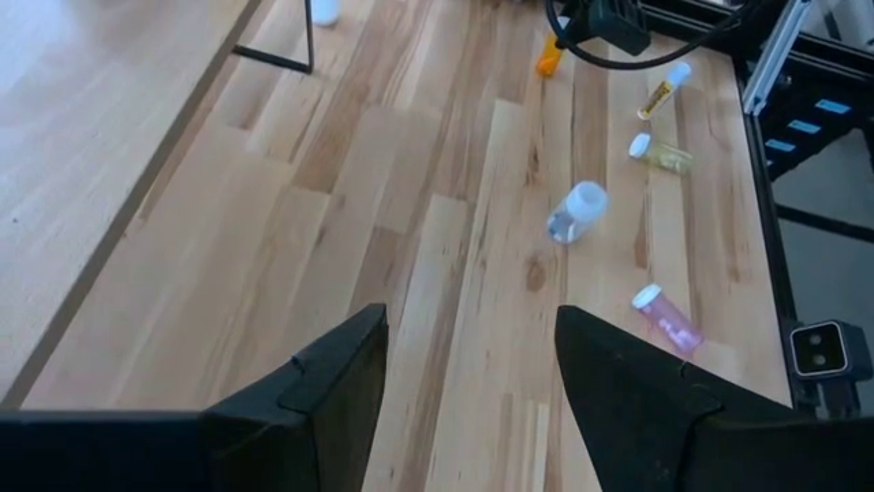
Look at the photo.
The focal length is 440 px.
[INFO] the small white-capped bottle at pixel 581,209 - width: 3.2 centimeters.
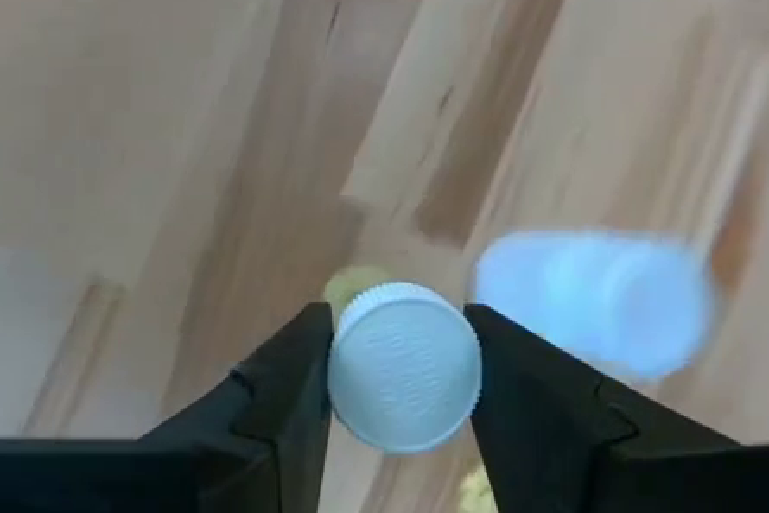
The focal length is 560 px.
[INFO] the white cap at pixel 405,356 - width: 2.4 centimeters.
